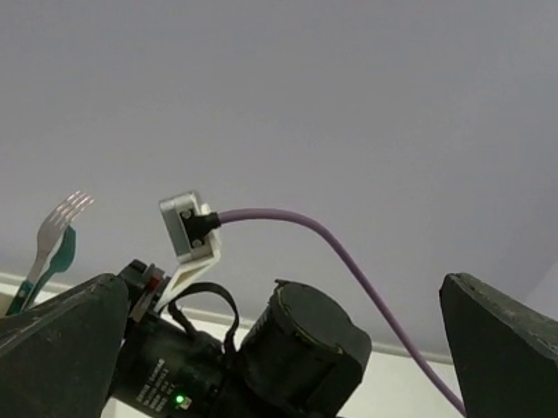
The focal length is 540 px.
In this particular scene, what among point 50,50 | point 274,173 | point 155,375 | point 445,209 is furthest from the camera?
point 445,209

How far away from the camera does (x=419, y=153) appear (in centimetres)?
83.0

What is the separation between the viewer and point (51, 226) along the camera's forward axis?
50.1 centimetres

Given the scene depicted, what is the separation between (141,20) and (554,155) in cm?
68.8

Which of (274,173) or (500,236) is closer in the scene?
(274,173)

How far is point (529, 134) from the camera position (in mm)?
860

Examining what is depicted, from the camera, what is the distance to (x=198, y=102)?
708 millimetres

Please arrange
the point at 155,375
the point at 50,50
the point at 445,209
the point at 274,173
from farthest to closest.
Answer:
the point at 445,209
the point at 274,173
the point at 50,50
the point at 155,375

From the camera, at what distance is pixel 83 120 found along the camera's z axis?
686 mm

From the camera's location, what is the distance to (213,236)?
0.332 m

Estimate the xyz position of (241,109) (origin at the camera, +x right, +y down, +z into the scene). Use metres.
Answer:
(-0.050, -0.132, 0.726)

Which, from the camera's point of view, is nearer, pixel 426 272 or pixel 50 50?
pixel 50 50

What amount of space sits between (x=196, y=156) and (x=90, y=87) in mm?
159

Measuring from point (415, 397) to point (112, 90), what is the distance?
0.672 m

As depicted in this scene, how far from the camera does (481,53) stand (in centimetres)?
76.5

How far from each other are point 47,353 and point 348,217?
77.0cm

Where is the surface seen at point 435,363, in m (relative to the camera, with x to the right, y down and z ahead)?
(0.309, 0.305, 1.042)

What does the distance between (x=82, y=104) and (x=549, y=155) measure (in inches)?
28.77

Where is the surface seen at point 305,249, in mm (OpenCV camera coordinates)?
(44, 65, 873)

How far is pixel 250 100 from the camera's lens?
0.723 m

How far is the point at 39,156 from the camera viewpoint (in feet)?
2.282

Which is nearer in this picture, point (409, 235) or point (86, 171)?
point (86, 171)

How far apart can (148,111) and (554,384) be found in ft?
2.199
